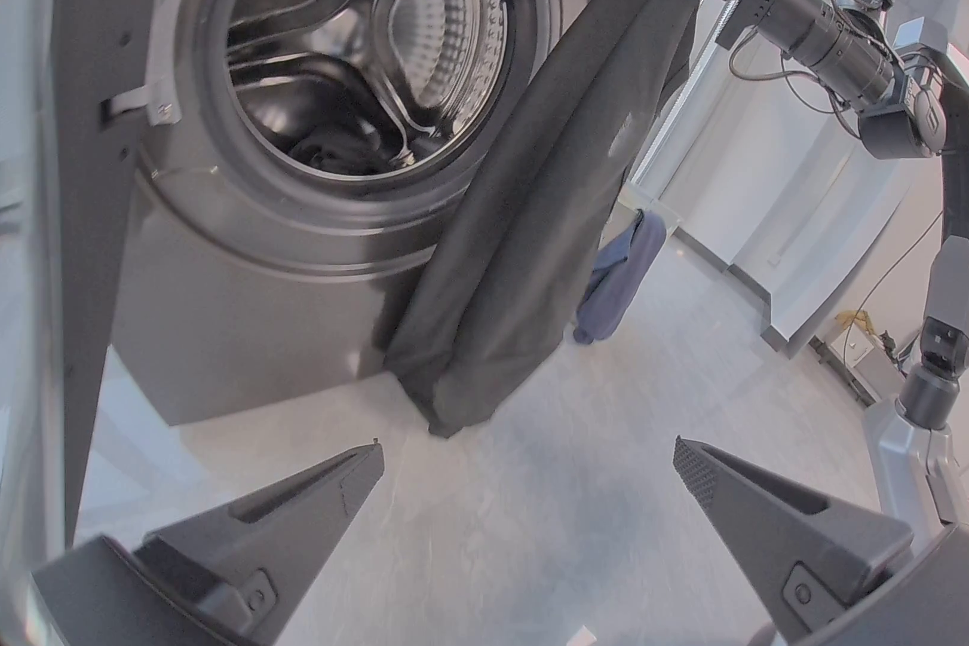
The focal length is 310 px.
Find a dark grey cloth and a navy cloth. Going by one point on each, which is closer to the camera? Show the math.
Dark grey cloth: pixel (500, 287), depth: about 29.5 cm
Navy cloth: pixel (624, 261), depth: about 65.3 cm
Compare the depths: 29.5 < 65.3
Answer: dark grey cloth
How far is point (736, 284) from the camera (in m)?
2.198
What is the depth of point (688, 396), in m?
0.809
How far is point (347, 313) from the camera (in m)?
0.352
